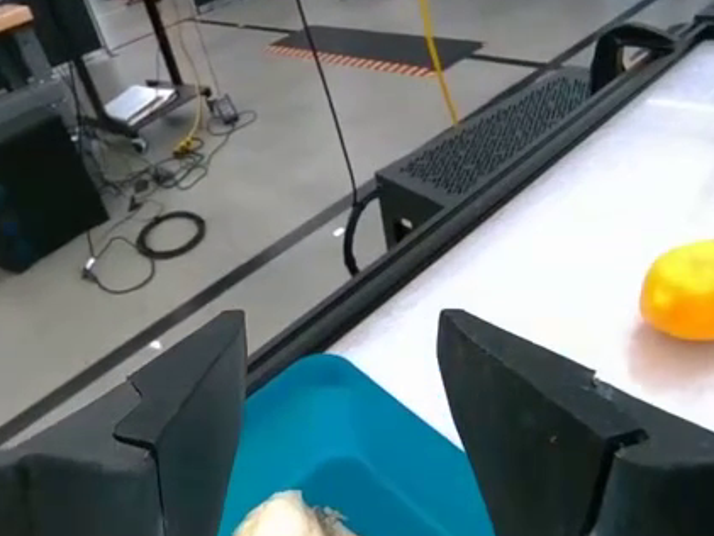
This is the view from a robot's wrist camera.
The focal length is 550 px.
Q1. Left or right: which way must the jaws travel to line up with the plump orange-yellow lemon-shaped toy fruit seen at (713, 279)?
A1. right

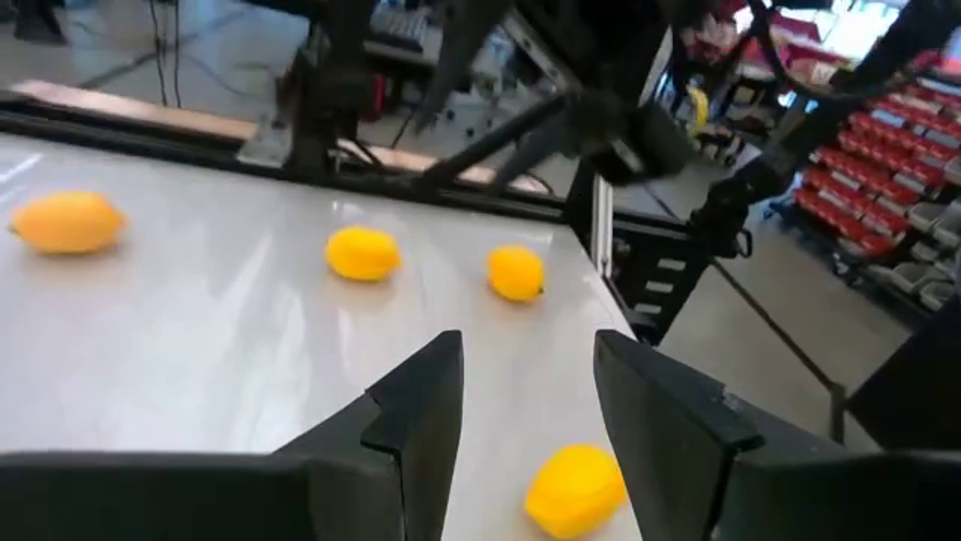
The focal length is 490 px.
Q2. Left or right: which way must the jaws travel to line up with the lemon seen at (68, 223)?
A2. left

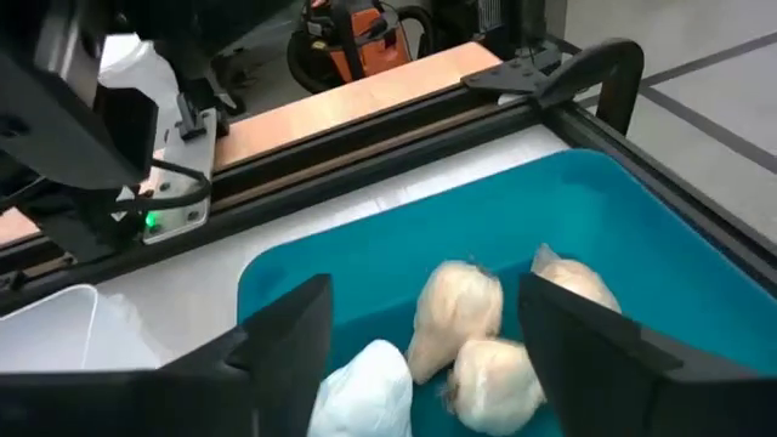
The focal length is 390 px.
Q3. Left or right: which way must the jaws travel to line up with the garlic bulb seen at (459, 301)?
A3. right

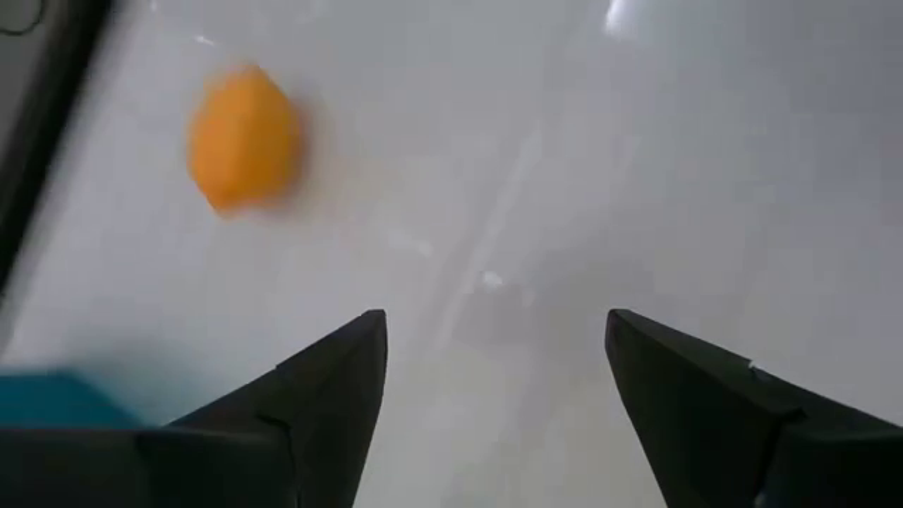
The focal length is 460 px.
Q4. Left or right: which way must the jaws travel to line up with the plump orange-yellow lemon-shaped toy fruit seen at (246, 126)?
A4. left

